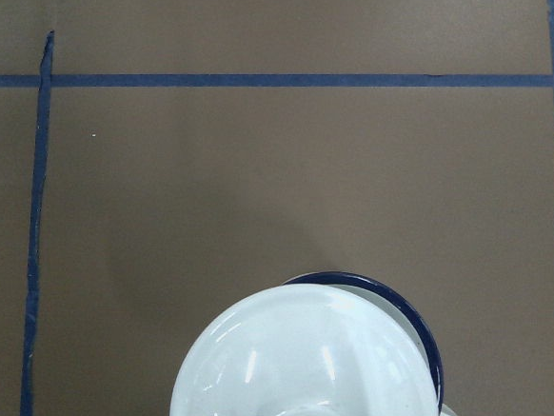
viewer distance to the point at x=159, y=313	33 cm.
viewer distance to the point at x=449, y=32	34 cm.
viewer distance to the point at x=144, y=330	33 cm.
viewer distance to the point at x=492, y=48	34 cm.
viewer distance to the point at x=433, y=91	34 cm.
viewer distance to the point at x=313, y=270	33 cm.
